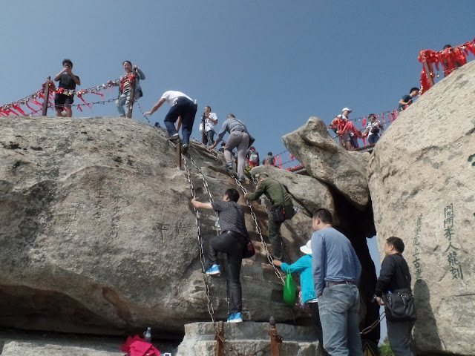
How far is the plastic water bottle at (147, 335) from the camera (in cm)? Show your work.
Opposite edges: (148, 326), (148, 342)
Physical span ~ 24.2 cm
Apparent span = 342 - 326 = 16 px
Focal length ~ 390 px
Distance from the camera = focal length * physical span / apparent span = 390 * 24.2 / 16 = 589.9 cm
